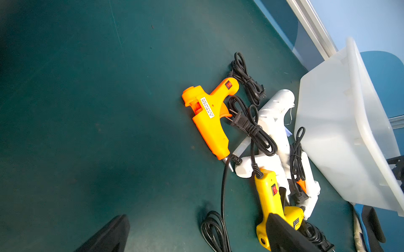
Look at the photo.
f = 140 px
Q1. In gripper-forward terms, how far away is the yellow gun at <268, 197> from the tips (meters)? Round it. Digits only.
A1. 0.08

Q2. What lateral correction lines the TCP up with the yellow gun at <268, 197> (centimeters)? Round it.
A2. 10 to the right

